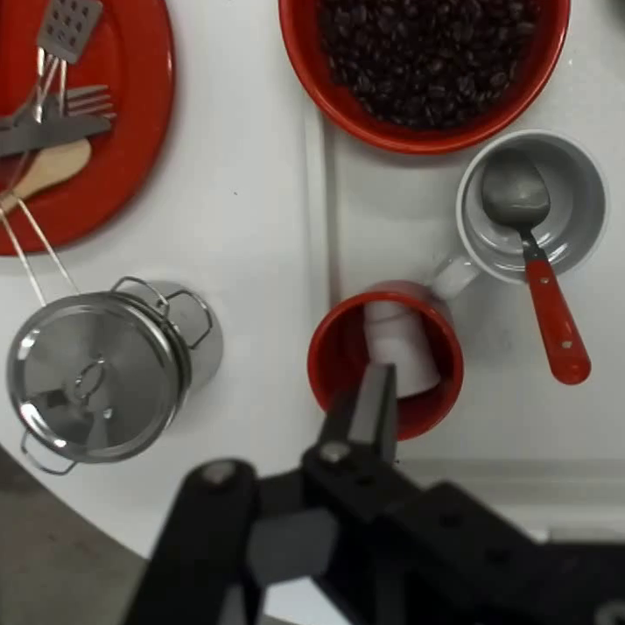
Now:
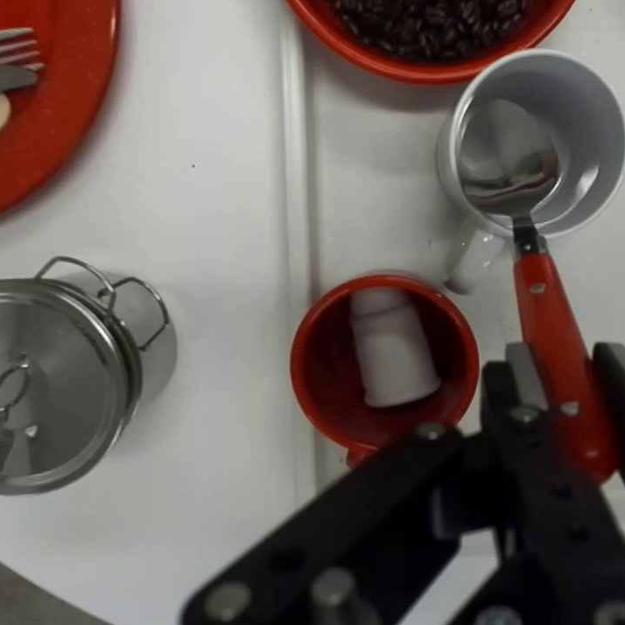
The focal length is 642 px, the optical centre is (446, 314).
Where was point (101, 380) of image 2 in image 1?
[158, 374]
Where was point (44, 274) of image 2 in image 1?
[116, 288]
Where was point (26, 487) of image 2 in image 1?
[102, 457]
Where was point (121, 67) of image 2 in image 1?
[176, 113]
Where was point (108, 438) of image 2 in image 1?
[164, 421]
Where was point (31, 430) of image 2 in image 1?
[107, 412]
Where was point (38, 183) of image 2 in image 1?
[112, 211]
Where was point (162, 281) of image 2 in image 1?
[210, 289]
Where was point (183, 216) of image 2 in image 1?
[227, 235]
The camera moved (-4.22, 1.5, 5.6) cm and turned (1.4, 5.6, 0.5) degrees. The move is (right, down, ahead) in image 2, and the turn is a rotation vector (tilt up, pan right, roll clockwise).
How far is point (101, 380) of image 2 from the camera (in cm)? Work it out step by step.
Same point in image 1: (158, 374)
Lens distortion: small
With the camera's turn undone = (158, 374) rotated by (-1.4, -5.6, -0.5) degrees = (79, 396)
Disparity in x = 79 − 101 = -22 px
Pixels from centre = 79 − 446 = -367 px
Depth = (focal length × move right − pixels from centre × move ahead) ÷ disparity = (642 × (-4.22) − (-367) × 5.6) ÷ (-22) = (-2709.24 − (-2055.2)) ÷ (-22) = -654.04 ÷ (-22) = 29.7 cm
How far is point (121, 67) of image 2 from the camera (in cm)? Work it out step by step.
Same point in image 1: (176, 113)
Lens distortion: small
With the camera's turn undone = (176, 113) rotated by (-1.4, -5.6, -0.5) degrees = (99, 124)
Disparity in y = 124 − 67 = 57 px
Pixels from centre = 124 − 314 = -190 px
Depth = (focal length × move down − pixels from centre × move ahead) ÷ disparity = (642 × 1.5 − (-190) × 5.6) ÷ 57 = (963 − (-1064)) ÷ 57 = 2027 ÷ 57 = 35.6 cm
